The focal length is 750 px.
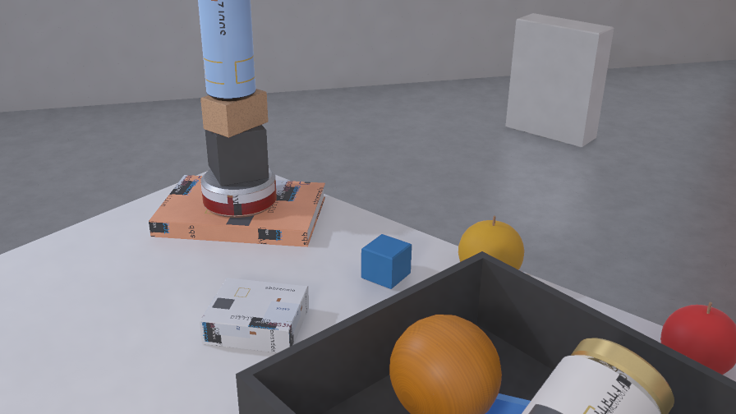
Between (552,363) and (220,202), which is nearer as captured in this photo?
(552,363)

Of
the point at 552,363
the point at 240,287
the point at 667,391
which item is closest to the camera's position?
the point at 667,391

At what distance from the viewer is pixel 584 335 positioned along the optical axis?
60.6 centimetres

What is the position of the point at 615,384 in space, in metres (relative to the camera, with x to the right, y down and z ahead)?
(0.150, 0.107, 0.455)

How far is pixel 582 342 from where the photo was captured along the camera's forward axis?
1.629ft

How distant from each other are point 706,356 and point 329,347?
1.005 ft

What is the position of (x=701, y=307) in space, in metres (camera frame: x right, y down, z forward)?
(0.281, 0.085, 0.635)

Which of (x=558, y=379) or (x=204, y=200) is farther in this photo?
(x=204, y=200)

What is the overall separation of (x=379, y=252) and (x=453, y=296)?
11.4 cm

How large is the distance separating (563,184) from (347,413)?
1908 mm

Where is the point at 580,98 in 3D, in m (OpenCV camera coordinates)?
(0.728, -0.370, 2.580)

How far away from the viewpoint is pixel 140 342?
2.220 ft

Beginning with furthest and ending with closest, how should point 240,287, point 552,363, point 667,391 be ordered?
1. point 240,287
2. point 552,363
3. point 667,391

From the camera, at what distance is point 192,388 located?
2.044 ft

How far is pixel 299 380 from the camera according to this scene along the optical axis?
1.843 feet

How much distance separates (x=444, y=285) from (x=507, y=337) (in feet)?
0.274

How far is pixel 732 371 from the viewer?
0.650m

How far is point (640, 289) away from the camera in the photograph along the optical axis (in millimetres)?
1850

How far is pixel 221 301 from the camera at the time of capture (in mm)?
689

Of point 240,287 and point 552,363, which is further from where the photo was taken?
point 240,287

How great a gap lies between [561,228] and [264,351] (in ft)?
5.212

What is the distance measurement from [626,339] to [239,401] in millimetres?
294

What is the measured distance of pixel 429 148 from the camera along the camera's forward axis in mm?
2629
